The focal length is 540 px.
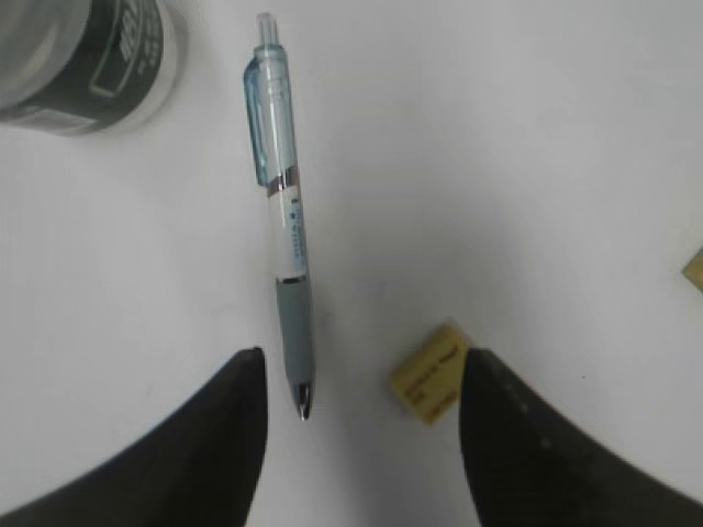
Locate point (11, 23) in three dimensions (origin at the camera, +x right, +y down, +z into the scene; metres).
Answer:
(-0.066, -0.042, 0.106)

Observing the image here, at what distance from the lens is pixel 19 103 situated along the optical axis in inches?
4.78

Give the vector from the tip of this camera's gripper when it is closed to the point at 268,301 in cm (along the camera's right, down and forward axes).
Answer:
(-3.5, -0.8, 9.0)

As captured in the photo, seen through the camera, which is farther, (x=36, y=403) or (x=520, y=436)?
(x=36, y=403)

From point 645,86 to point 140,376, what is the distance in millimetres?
224

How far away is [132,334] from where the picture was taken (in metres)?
0.210

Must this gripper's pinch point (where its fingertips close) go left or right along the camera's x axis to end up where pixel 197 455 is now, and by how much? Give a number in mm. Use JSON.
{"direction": "left", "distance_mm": 24}

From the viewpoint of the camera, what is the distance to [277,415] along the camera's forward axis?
0.713ft

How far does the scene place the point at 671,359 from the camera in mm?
222

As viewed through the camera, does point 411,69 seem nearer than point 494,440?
No

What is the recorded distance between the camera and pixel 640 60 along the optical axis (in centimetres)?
20.5

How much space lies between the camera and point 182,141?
0.660ft

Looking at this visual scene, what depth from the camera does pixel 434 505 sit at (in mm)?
226

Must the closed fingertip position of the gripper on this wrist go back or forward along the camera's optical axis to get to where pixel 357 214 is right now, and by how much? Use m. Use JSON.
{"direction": "forward", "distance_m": 0.087}

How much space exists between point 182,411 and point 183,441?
1.0 cm

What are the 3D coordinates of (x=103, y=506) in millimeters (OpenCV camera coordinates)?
(-29, 31, 64)

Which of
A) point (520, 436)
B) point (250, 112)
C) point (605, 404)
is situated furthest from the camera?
point (605, 404)

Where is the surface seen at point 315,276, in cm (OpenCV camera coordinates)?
(-1.4, 1.3, 21.0)

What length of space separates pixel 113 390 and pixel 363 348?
0.099 m

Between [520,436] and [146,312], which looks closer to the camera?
[520,436]

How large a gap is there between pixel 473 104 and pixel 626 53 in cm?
6.0

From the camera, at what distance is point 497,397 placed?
94 mm

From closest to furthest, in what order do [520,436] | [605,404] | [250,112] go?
[520,436]
[250,112]
[605,404]

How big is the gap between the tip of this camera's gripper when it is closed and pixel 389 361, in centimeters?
9.8

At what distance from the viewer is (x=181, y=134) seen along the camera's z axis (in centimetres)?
20.1

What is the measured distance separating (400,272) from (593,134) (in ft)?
0.298

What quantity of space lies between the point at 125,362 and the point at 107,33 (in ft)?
0.423
